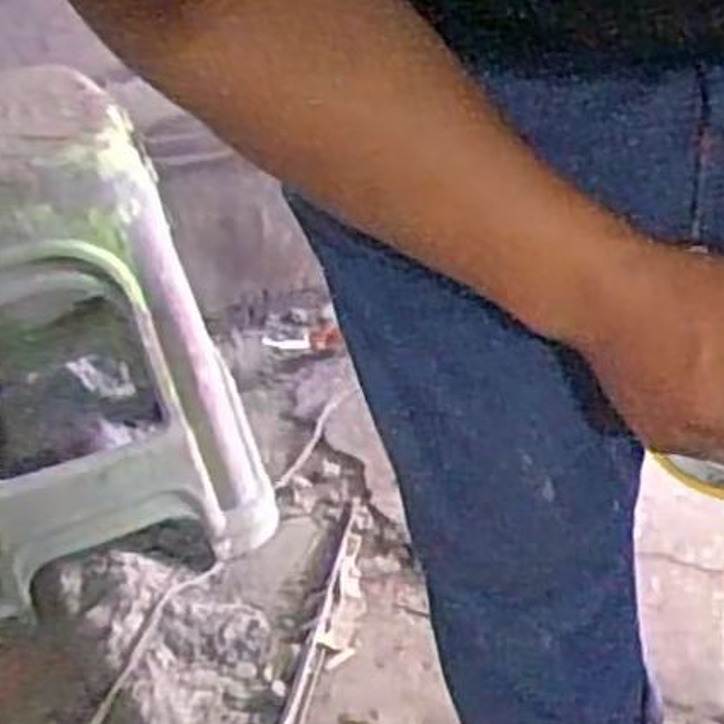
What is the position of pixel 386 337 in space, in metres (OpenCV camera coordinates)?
(0.013, -0.013, 0.561)

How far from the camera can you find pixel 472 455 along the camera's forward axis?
0.53 meters

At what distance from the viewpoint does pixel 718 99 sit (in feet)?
1.58

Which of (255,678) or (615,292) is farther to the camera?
(255,678)

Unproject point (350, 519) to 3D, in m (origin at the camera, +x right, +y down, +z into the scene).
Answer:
(-0.014, 0.198, 1.333)

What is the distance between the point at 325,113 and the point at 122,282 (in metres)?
0.71

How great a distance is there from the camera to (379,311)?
558 millimetres

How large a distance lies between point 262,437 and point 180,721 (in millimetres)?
533

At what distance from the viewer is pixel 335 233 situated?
548 mm

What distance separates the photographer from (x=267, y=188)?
5.755 feet

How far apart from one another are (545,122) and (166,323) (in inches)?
29.10

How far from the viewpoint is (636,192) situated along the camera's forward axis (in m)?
0.48

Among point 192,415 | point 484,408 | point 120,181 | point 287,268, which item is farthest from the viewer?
point 287,268

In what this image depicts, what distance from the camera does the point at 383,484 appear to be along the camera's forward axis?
1390 millimetres

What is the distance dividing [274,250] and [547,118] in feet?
4.15

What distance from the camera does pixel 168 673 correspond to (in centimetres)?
107.9

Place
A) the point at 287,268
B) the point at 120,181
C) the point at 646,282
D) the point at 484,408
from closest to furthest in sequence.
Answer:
the point at 646,282 < the point at 484,408 < the point at 120,181 < the point at 287,268

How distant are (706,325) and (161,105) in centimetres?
130.8

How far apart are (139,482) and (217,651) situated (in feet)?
0.66

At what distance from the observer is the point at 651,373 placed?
0.43 m

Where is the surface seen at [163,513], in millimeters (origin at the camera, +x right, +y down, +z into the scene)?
(-220, 168, 1189)

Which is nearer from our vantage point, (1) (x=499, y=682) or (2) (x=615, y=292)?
(2) (x=615, y=292)

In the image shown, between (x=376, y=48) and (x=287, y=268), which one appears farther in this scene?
(x=287, y=268)
